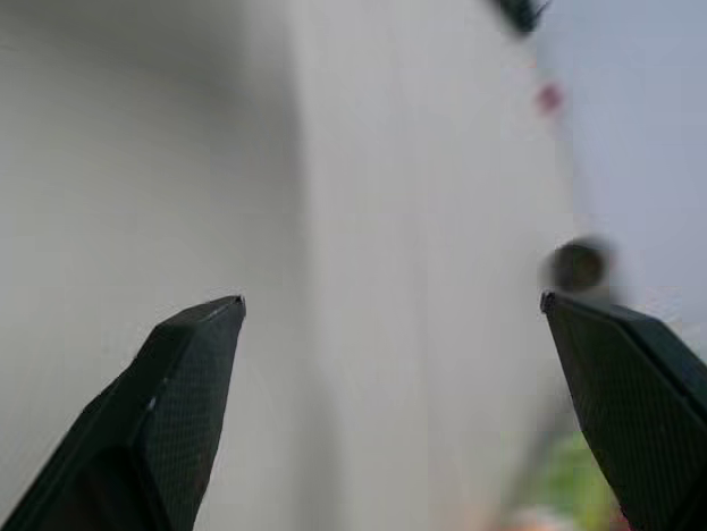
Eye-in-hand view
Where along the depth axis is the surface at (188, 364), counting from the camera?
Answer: 6.9 centimeters.
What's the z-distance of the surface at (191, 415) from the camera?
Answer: 6.9 centimeters.
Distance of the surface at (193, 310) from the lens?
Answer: 8.7 centimeters.
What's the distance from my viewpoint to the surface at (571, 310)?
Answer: 8.9 centimeters.
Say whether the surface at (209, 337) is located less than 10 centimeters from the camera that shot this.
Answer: Yes.
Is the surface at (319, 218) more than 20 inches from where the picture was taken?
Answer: No.
